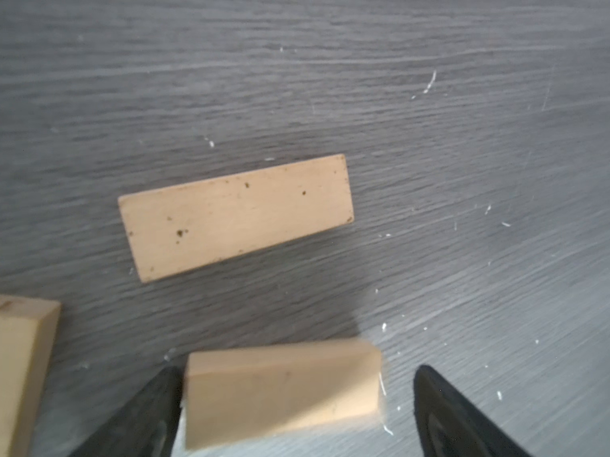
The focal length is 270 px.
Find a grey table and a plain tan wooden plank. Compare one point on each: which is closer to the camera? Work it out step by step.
Grey table: at (316, 83), depth ≈ 10.9 cm
Plain tan wooden plank: at (281, 391), depth ≈ 8.8 cm
Comparison: 8.8 < 10.9
Closer to the camera: plain tan wooden plank
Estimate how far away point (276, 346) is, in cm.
10.8
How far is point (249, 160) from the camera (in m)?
0.10
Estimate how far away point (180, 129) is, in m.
0.09
